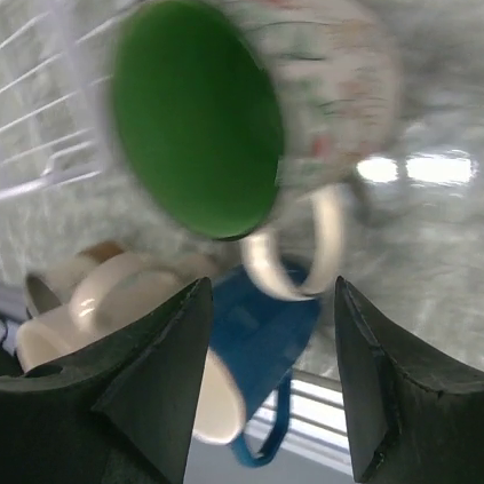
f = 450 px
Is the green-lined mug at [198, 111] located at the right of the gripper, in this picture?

No

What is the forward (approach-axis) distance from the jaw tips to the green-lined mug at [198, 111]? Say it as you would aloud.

Thirteen centimetres

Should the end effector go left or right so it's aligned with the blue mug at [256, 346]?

Left

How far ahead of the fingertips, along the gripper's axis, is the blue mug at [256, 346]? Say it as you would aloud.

Three centimetres

